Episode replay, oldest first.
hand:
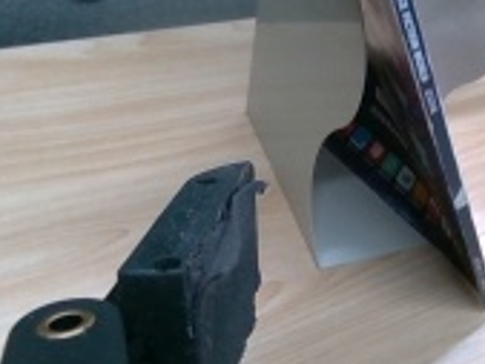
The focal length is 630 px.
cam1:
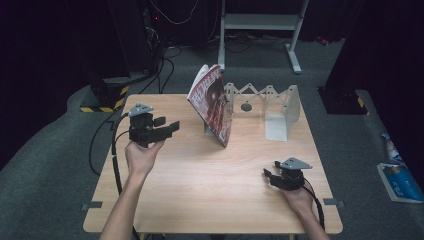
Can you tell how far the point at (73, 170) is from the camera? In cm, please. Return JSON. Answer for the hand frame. {"value_cm": 39.4}
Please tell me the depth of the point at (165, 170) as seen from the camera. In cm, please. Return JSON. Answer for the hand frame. {"value_cm": 39.9}
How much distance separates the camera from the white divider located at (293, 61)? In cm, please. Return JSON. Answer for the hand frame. {"value_cm": 33.1}
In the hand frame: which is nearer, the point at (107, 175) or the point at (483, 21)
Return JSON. {"value": "point at (483, 21)"}
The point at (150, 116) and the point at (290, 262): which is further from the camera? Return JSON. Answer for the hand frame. {"value": "point at (150, 116)"}
